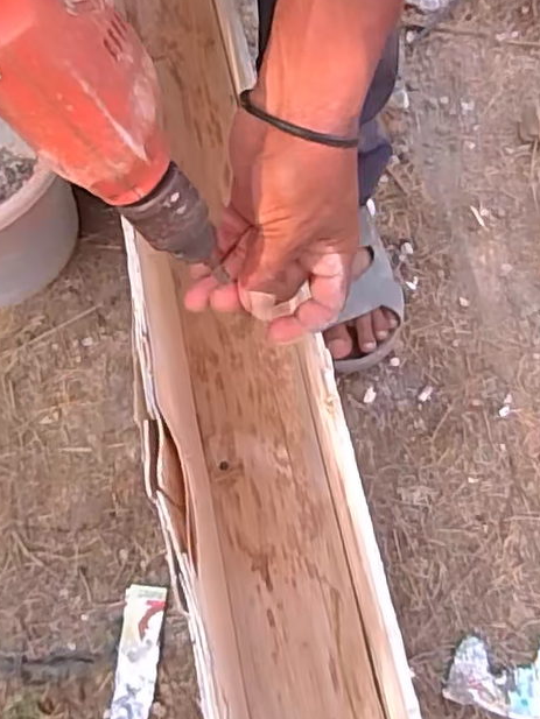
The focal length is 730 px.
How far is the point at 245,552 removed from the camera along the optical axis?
617 mm

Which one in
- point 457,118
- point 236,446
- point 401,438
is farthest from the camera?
point 457,118

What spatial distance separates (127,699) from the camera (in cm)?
65.5

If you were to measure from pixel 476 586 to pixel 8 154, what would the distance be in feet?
2.30

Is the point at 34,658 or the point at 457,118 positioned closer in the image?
the point at 34,658

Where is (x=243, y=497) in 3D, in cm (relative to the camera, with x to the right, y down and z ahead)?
(-2.3, 11.9, 63.6)

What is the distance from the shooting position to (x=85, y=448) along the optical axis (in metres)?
0.76

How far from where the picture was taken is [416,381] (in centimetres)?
76.0

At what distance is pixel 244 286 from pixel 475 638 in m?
0.44

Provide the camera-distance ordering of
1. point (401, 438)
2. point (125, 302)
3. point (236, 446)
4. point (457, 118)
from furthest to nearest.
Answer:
point (457, 118)
point (125, 302)
point (401, 438)
point (236, 446)

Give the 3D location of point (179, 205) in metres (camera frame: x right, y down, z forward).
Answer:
(-0.039, -0.067, 0.319)

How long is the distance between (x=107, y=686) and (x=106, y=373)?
305 mm

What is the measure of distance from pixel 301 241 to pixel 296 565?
0.33 m

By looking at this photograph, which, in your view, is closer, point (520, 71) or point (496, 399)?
point (496, 399)

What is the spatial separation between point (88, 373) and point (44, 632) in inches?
10.14

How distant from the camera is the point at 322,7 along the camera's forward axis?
1.052 ft

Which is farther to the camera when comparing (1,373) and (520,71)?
(520,71)

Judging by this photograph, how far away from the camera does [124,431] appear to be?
2.484 feet

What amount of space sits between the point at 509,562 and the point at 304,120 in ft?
1.65

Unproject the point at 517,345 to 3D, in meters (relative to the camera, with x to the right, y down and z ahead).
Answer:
(0.261, -0.015, 0.753)

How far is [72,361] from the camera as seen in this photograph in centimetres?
80.2

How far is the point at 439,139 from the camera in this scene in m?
0.91

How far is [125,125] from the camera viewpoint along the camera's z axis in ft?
0.93
